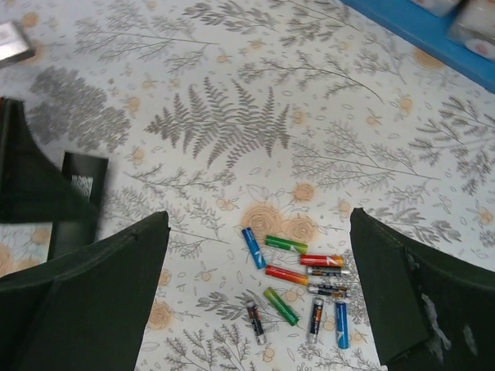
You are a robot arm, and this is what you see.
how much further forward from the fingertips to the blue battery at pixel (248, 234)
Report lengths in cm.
Approx. 8.5cm.
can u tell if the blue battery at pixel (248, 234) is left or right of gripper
The answer is left.
